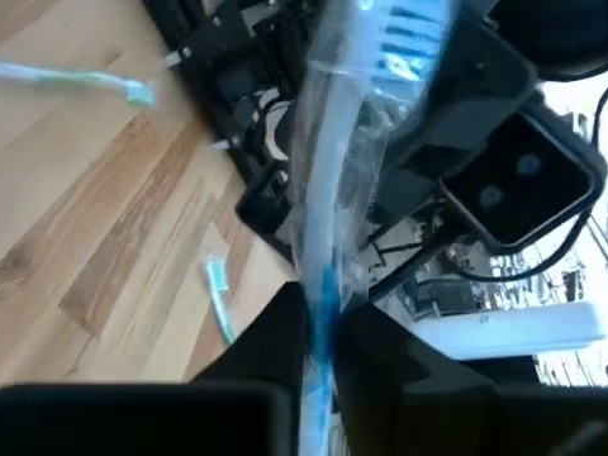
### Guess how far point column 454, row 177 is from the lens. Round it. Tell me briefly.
Close to 18cm.

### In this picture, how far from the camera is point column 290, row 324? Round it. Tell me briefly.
Maybe 8cm.

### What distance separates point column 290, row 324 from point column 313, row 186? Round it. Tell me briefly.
Straight line: 3cm.

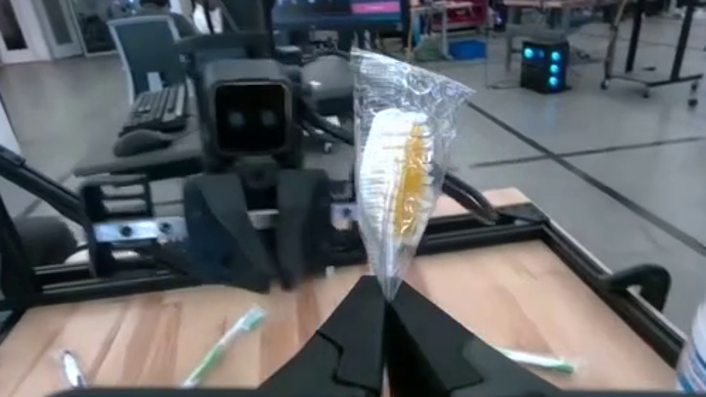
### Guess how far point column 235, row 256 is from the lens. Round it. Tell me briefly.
Close to 22cm.

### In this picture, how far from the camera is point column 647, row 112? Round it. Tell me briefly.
Maybe 413cm.

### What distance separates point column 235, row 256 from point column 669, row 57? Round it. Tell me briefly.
Straight line: 625cm.

